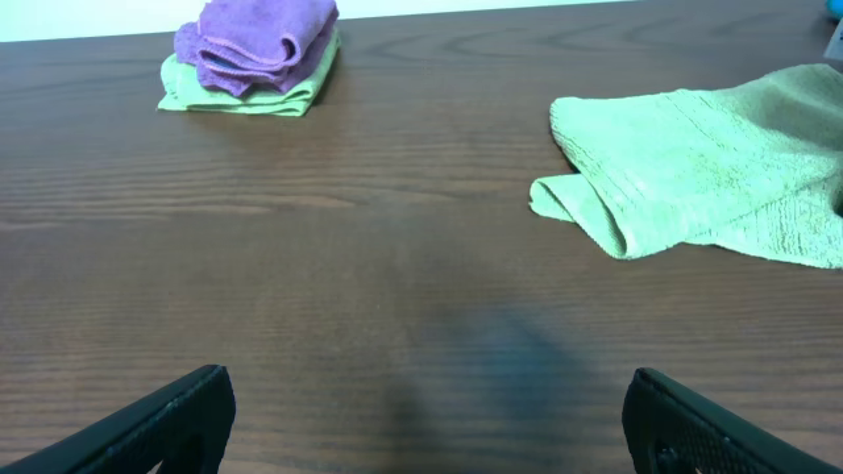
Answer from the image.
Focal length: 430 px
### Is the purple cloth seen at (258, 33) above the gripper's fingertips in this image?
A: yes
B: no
A

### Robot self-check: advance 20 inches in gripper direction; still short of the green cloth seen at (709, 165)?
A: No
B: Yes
A

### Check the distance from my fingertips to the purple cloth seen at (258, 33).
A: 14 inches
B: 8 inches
A

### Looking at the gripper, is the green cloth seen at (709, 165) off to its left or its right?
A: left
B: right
B

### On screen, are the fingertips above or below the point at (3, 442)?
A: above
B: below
A

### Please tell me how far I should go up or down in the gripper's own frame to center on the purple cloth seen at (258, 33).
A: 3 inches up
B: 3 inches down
A

